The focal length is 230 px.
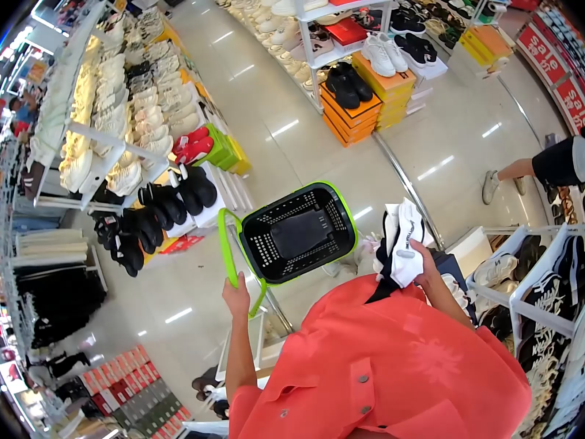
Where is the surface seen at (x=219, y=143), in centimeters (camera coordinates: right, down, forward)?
(-42.0, -43.6, 118.8)

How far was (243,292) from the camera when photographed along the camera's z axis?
1.836 ft

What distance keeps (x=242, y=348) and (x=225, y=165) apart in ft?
3.677

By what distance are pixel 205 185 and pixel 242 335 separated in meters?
0.847

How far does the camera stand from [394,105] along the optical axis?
108.2 cm

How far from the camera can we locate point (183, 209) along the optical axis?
1.136m

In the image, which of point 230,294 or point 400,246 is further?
point 230,294

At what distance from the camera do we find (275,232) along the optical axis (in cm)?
142.6

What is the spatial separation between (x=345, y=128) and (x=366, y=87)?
0.325m

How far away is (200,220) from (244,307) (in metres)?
0.755

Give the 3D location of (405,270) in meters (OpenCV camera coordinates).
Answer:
(0.245, 0.110, 0.436)

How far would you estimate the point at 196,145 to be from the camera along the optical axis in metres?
1.122

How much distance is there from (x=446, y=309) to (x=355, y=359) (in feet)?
0.917

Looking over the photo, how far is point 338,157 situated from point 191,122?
96.4 cm

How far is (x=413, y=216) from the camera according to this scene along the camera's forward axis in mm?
493

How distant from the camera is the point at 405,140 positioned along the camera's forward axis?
5.063 ft

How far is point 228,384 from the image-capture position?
38.2 cm

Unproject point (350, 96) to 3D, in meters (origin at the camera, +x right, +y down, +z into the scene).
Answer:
(0.280, -0.602, 0.957)

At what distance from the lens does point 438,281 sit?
43.6 centimetres
